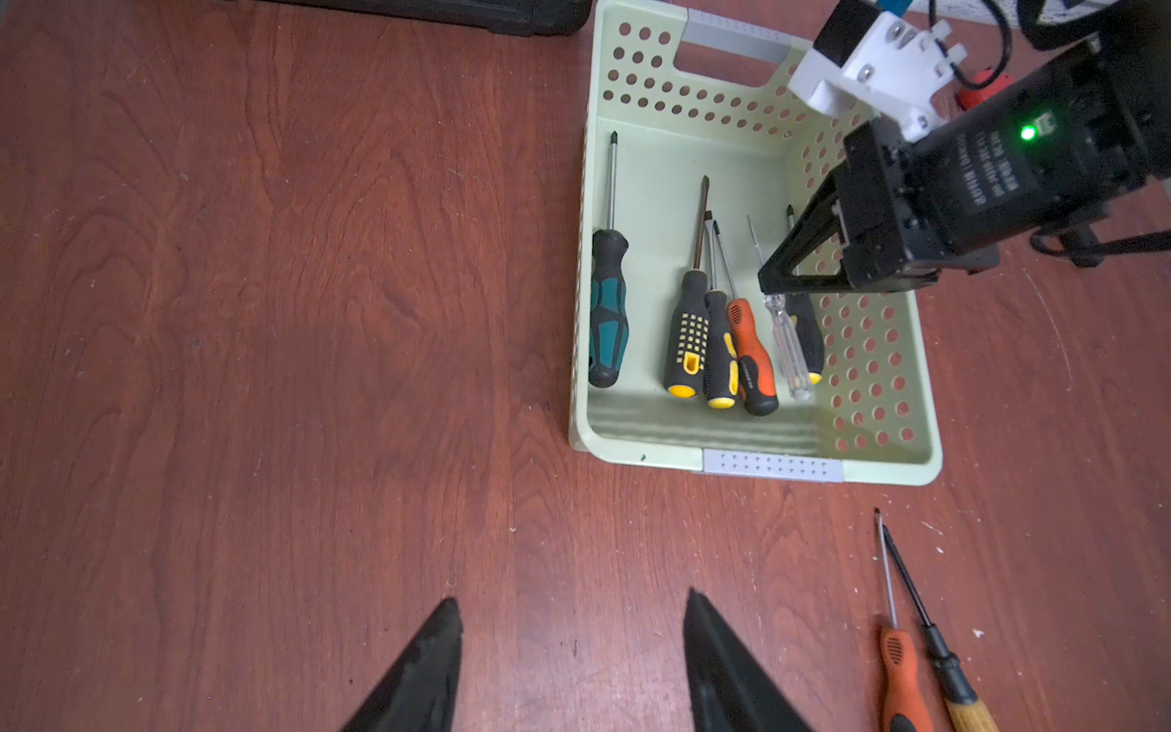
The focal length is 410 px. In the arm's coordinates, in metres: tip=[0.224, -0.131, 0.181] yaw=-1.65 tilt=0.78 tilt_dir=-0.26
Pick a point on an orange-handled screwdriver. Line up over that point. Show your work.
Orange-handled screwdriver: pixel (900, 646)
Spot straight below the gripper: (525, 549)
Offset right in the image: about 0.248 m
Offset up in the image: about -0.061 m
Image right, in the arm's axes = (cos(yaw), sin(yaw)) = (cos(-1.65), sin(-1.65)) = (-0.079, -0.997)
Image up, in the arm's axes = (-sin(yaw), cos(yaw)) = (0.997, -0.079)
Move = offset right * image right + offset up * image up = 0.248 * (-0.079, -0.997) + (-0.061) * (0.997, -0.079) = (-0.080, -0.242) m
New position = tip + move = (0.224, -0.131) + (-0.080, -0.242) = (0.144, -0.373) m
Distance to move = sqrt((-0.080)^2 + (-0.242)^2) = 0.255 m
Lined up to begin with (within 0.02 m)? 0.255 >= 0.02, so no
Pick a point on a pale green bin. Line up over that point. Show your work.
Pale green bin: pixel (697, 125)
Spot straight below the gripper: (525, 549)
Offset right in the image: about 0.138 m
Offset up in the image: about 0.320 m
Image right, in the arm's axes = (cos(yaw), sin(yaw)) = (cos(-1.65), sin(-1.65)) = (-0.079, -0.997)
Image up, in the arm's axes = (-sin(yaw), cos(yaw)) = (0.997, -0.079)
Move = offset right * image right + offset up * image up = 0.138 * (-0.079, -0.997) + 0.320 * (0.997, -0.079) = (0.308, -0.163) m
New position = tip + move = (0.224, -0.131) + (0.308, -0.163) = (0.532, -0.294) m
Distance to move = sqrt(0.308^2 + (-0.163)^2) = 0.348 m
Lined up to begin with (within 0.02 m)? 0.348 >= 0.02, so no
